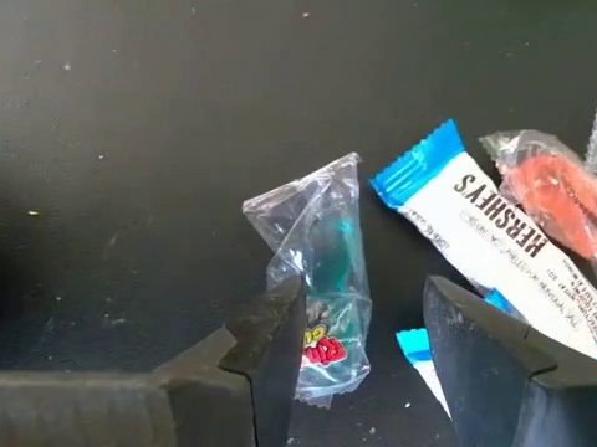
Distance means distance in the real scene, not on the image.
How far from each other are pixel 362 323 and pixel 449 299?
0.039 meters

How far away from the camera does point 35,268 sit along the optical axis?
0.422ft

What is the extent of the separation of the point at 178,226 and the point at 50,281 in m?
0.041

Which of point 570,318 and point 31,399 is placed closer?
point 31,399

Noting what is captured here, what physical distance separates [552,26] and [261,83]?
10.7 cm

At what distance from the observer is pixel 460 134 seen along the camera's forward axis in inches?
5.20

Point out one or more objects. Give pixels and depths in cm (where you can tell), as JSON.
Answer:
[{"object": "clear wrapper", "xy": [335, 354]}, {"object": "blue-and-white bar", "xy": [518, 242], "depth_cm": 10.9}, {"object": "clear-wrapped teal candy", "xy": [327, 279]}]

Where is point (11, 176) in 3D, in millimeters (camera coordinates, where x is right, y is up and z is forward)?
(-89, 15, 133)

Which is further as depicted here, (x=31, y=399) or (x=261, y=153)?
(x=261, y=153)

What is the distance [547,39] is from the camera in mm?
137

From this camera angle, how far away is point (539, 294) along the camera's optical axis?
0.346ft

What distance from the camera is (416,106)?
13.4 centimetres

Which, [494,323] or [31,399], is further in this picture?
[494,323]

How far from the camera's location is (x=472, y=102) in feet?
0.439

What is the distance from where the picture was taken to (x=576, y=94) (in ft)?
0.440

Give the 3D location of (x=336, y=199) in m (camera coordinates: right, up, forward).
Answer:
(0.012, 0.007, 0.121)

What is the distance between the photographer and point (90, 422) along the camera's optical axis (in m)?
0.036
